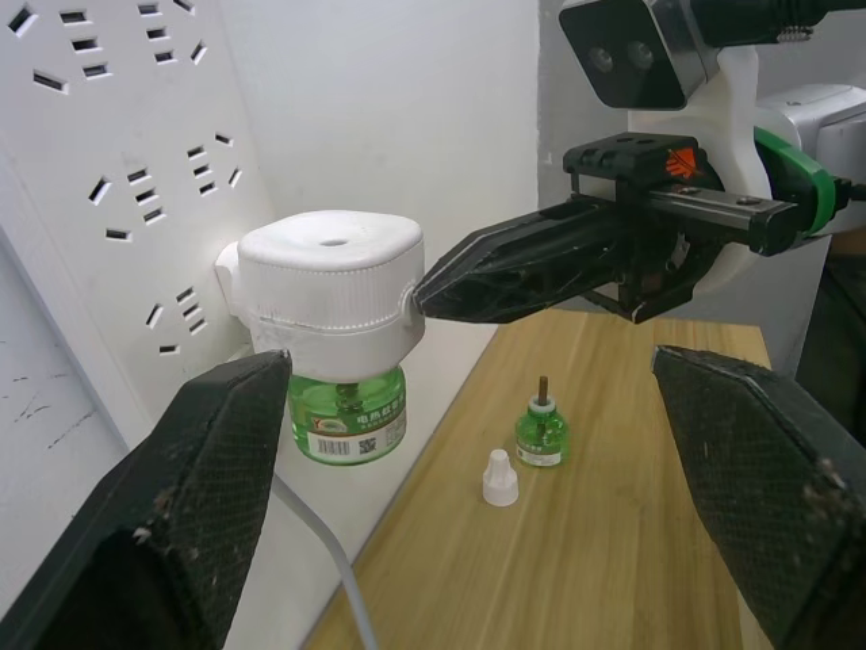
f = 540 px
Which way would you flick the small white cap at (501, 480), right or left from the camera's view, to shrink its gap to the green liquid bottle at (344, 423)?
Left

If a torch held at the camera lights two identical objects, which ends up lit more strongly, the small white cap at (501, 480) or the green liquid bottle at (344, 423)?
The green liquid bottle

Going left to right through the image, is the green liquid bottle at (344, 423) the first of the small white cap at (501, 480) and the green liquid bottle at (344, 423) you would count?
Yes

